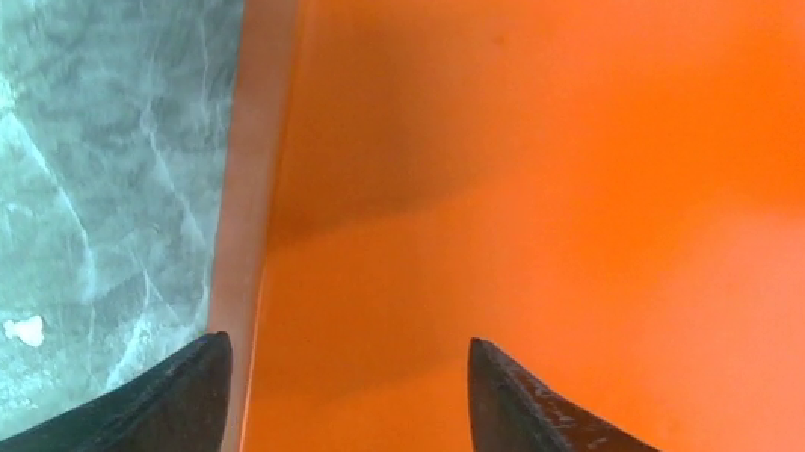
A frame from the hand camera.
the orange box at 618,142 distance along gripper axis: 3.0 in
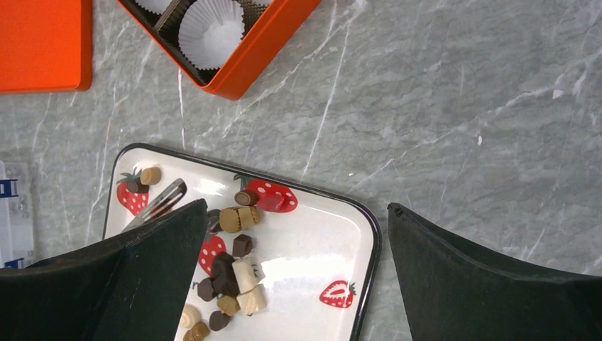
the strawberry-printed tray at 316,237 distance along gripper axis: 3.2 in
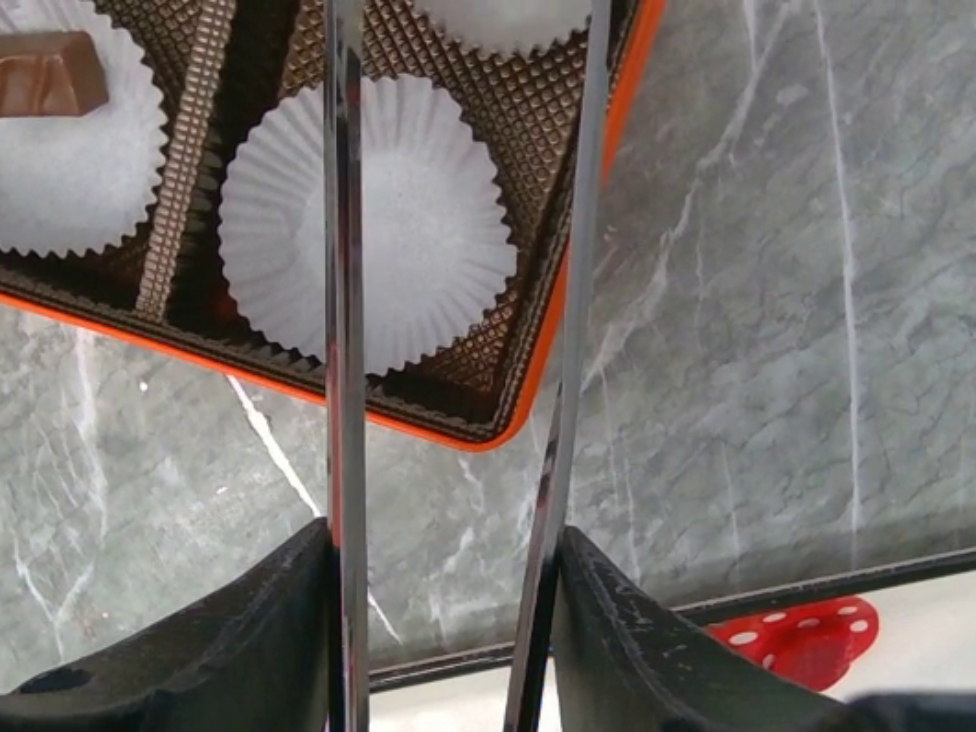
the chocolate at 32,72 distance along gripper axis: 5.7 in
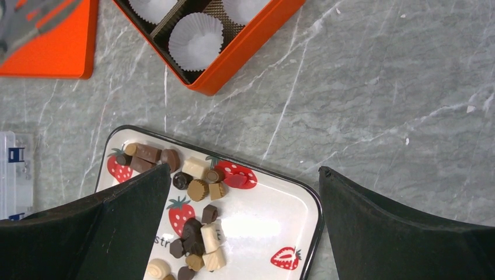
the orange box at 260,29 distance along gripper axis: 9.0 in
